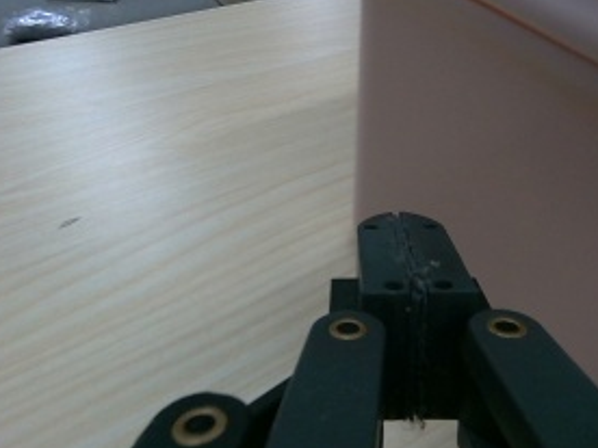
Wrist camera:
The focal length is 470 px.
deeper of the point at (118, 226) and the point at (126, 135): The point at (126, 135).
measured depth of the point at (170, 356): 18 cm.
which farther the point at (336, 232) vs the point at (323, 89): The point at (323, 89).
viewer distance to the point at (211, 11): 40 cm.
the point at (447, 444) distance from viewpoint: 16 cm.
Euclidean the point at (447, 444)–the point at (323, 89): 23 cm.
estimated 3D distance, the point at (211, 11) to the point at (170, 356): 32 cm.
